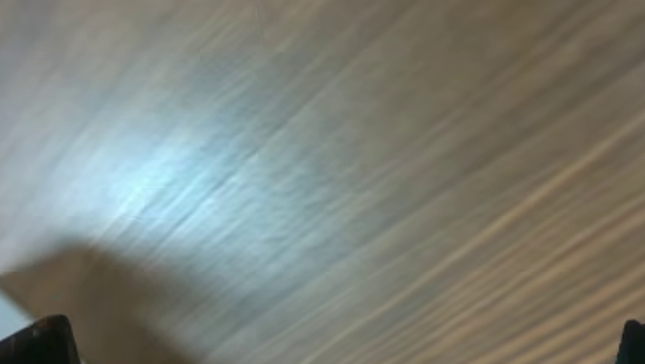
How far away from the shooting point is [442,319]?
270mm

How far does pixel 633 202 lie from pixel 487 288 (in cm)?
7.3

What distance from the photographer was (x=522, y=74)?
0.715 ft

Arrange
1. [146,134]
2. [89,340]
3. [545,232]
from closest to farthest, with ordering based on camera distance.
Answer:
[545,232]
[146,134]
[89,340]

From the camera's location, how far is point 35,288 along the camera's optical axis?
1.182 feet

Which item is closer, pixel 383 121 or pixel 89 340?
pixel 383 121

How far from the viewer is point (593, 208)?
0.227 meters

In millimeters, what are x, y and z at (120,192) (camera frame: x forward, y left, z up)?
(311, 107, -5)

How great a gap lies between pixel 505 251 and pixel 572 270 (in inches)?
1.15

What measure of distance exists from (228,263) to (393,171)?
0.347ft

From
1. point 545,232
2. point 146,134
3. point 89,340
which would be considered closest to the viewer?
point 545,232

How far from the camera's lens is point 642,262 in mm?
228

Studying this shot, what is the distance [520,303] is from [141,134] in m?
0.202

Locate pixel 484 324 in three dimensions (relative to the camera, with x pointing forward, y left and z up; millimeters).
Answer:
(263, -76, -66)

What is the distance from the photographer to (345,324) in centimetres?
29.1

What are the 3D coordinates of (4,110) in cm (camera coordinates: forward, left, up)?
(32.0, 17.5, 4.0)

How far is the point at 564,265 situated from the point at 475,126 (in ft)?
0.237

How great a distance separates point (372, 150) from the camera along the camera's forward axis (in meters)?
0.252

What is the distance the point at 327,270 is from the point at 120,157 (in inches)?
4.86

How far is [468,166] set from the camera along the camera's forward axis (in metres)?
0.239

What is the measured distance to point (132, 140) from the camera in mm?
296

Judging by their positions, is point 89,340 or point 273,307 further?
point 89,340

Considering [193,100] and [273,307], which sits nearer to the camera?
[193,100]
